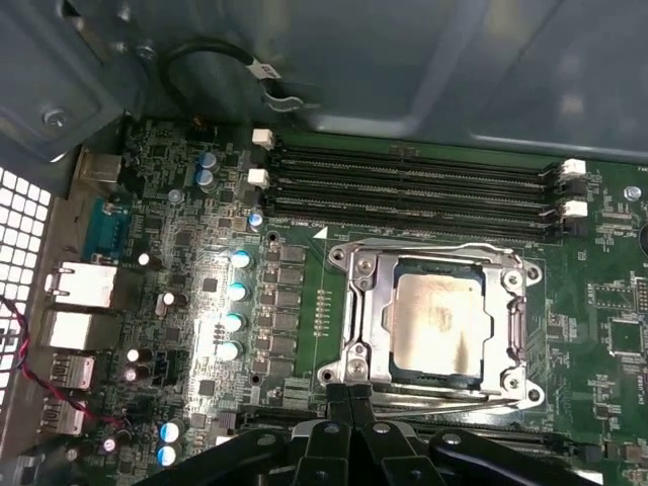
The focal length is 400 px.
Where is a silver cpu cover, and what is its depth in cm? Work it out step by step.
Pixel: (435, 326)
Edge pixels: (429, 406), (438, 247)
Size in the image = √((438 - 429)² + (406 - 247)²) = 159 px
True size ≈ 7.3 cm
Depth = focal length · true size / size in the image = 400 · 7.3 / 159 = 18.4 cm
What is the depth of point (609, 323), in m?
0.189
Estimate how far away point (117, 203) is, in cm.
19.2
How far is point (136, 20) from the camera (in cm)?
14.0
